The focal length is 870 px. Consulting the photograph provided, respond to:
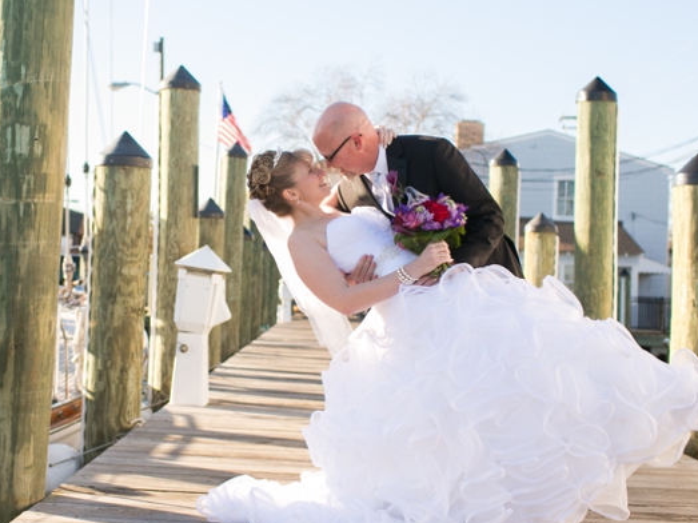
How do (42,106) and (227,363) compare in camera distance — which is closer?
(42,106)

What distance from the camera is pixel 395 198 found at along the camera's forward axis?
383 centimetres

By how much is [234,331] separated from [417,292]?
8.31 m

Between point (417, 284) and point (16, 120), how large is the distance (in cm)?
191

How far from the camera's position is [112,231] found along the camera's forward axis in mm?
5783

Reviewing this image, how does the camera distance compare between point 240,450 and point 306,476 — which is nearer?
point 306,476

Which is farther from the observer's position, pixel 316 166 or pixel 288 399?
pixel 288 399

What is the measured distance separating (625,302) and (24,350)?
2898 centimetres

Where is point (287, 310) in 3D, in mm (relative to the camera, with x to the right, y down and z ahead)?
(-1386, 1083, 19456)

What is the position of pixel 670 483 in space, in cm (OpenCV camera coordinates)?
(178, 123, 510)

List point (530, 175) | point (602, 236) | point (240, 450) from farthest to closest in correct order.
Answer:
1. point (530, 175)
2. point (602, 236)
3. point (240, 450)

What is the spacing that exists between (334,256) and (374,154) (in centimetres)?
48

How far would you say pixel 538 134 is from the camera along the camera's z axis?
37.2 m

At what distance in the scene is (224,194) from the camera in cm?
1182

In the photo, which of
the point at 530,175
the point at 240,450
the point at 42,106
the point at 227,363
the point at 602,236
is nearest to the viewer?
the point at 42,106

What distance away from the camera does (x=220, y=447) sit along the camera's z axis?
5.54 metres

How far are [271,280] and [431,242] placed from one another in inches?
729

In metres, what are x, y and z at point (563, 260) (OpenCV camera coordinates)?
(8.94, -0.06, 37.42)

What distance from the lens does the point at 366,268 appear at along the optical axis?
377 centimetres

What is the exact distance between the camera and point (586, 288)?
25.5 ft

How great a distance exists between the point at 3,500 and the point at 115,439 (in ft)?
6.71

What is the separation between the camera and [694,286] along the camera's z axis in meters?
5.62

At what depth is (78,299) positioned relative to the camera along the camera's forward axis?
1538 cm
